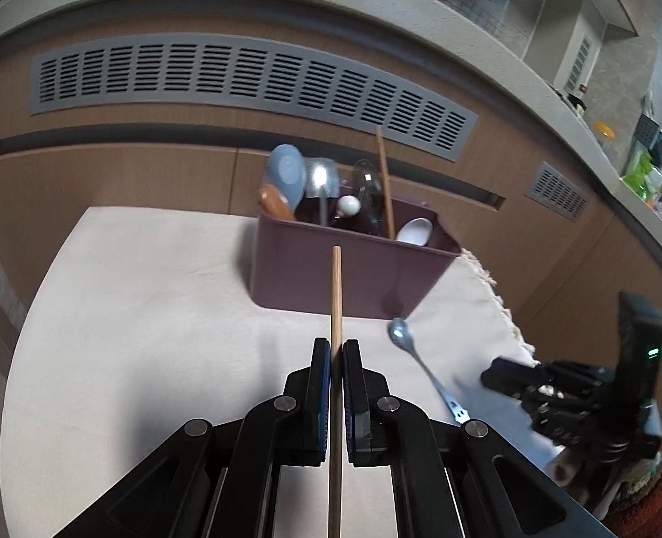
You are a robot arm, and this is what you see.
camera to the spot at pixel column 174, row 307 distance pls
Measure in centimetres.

23.2 centimetres.

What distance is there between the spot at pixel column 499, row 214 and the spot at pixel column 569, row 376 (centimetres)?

The distance is about 36.5 centimetres.

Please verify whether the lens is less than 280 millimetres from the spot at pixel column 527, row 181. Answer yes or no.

no

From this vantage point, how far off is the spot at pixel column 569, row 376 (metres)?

0.163 metres or so.

